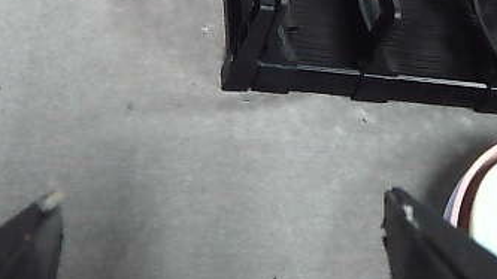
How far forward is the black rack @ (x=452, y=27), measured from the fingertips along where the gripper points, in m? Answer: Projected onto the approach axis, the distance from the fingertips to the black rack @ (x=452, y=27) comes to 0.337 metres.
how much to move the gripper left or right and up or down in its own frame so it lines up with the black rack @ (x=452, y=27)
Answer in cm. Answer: To line the gripper up with the black rack @ (x=452, y=27) in its own frame, it should move 15.5 centimetres right and 7.8 centimetres down.
